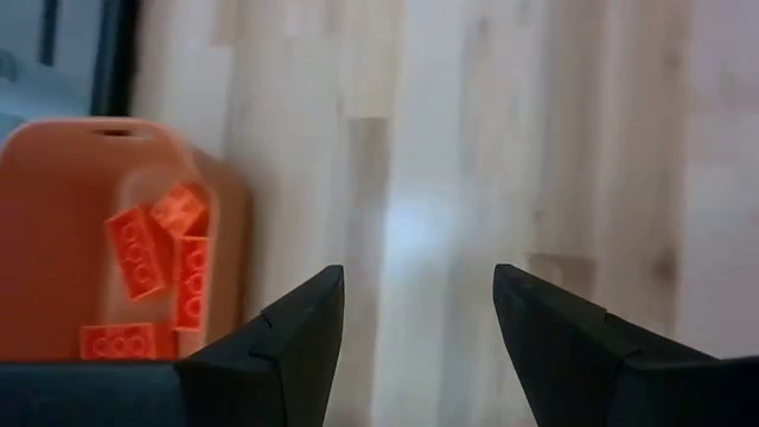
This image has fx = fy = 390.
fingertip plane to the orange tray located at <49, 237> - 15 cm
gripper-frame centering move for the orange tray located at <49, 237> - left: 25 cm, then down: 5 cm
